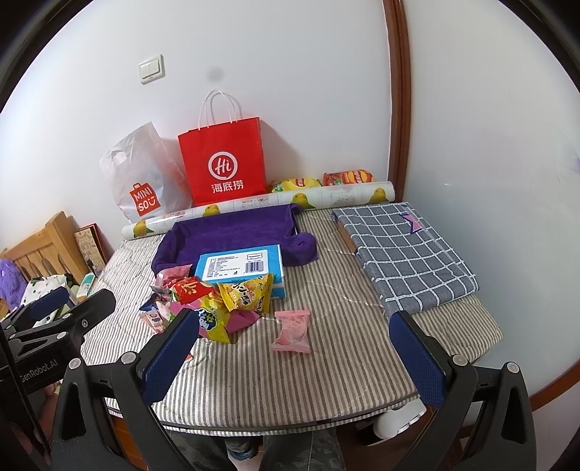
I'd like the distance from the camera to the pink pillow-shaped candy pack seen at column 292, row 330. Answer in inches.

12.0

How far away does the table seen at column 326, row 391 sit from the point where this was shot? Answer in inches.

9.6

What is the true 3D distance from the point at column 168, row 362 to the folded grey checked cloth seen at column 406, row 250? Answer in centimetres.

45.7

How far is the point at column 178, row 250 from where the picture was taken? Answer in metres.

0.504

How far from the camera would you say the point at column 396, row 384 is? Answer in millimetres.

235

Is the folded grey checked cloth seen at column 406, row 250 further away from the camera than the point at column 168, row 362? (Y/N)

Y

